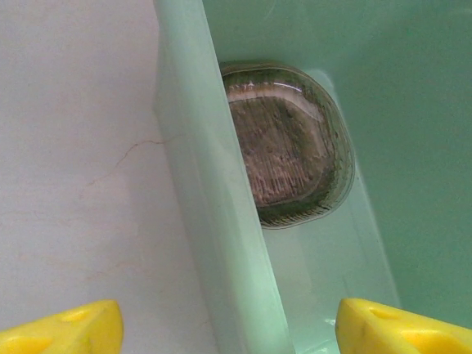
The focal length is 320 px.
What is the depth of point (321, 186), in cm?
29.5
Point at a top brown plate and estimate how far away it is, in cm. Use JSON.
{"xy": [289, 143], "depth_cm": 29.9}
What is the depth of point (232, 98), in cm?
28.7
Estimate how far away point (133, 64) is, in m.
0.293
